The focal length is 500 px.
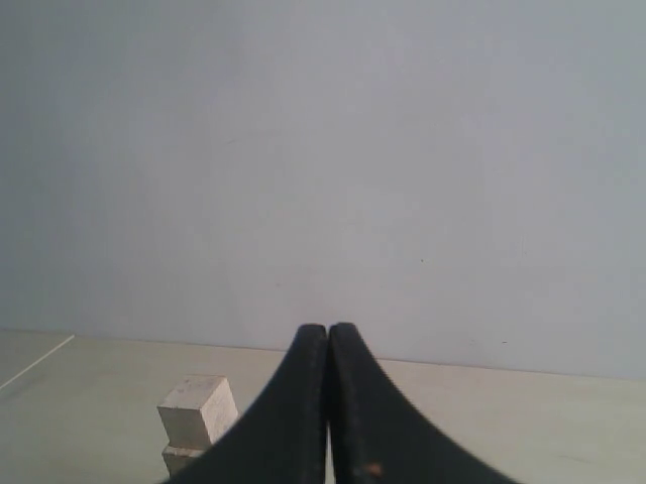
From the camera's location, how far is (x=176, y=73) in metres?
0.672

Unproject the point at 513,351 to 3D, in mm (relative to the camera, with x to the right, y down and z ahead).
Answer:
(257, 172, 669)

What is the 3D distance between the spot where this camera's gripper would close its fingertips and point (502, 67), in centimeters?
49.4

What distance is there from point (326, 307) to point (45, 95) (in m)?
0.537

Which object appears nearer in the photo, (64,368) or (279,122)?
(279,122)

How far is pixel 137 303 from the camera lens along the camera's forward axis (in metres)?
0.907

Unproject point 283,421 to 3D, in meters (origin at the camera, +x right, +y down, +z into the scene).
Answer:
(-0.006, 0.030, 0.076)

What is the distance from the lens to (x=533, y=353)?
0.659 metres

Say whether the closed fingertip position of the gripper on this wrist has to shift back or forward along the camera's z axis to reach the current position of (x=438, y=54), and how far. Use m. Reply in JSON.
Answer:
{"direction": "forward", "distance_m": 0.428}

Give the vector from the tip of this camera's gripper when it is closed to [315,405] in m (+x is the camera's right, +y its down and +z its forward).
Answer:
(-0.002, -0.004, -0.038)

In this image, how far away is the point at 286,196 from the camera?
69.4cm

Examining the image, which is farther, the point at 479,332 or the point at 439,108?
the point at 479,332

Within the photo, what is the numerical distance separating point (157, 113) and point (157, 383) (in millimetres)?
428

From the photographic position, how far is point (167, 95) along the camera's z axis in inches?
27.26

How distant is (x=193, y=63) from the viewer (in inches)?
25.90

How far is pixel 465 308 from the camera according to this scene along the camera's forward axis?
0.667 meters

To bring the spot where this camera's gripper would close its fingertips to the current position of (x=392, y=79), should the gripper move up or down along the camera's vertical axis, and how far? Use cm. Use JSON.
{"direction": "up", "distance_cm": 20.0}

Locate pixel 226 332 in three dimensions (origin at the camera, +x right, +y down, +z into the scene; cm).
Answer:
(-16.2, 18.9, 85.8)

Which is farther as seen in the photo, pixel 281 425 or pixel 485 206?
pixel 485 206

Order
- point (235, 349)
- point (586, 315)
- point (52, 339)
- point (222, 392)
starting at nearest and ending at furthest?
point (222, 392)
point (586, 315)
point (235, 349)
point (52, 339)

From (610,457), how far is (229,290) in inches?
21.70

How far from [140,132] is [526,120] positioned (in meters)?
0.524

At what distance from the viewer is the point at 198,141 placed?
0.707 metres

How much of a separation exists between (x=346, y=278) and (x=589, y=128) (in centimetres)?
35.9

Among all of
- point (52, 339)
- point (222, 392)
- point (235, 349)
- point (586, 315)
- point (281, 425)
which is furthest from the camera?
point (52, 339)

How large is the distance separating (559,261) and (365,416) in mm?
586

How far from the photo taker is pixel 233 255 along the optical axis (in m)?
0.775
